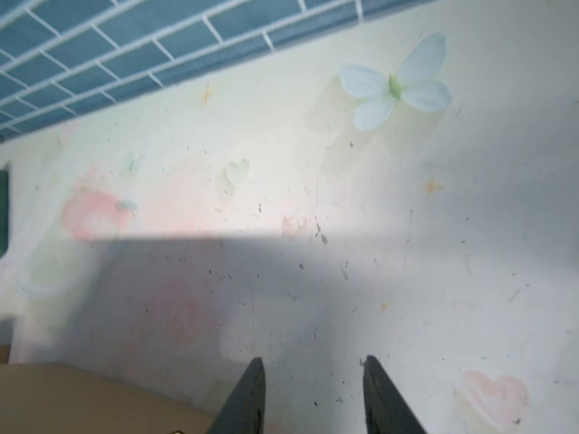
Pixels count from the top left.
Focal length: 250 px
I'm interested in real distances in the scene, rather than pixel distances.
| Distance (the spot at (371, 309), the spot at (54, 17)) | 51.9 centimeters |
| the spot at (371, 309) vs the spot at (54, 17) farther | the spot at (54, 17) |
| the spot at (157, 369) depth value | 28.2 centimeters |
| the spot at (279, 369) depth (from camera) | 22.3 centimeters |
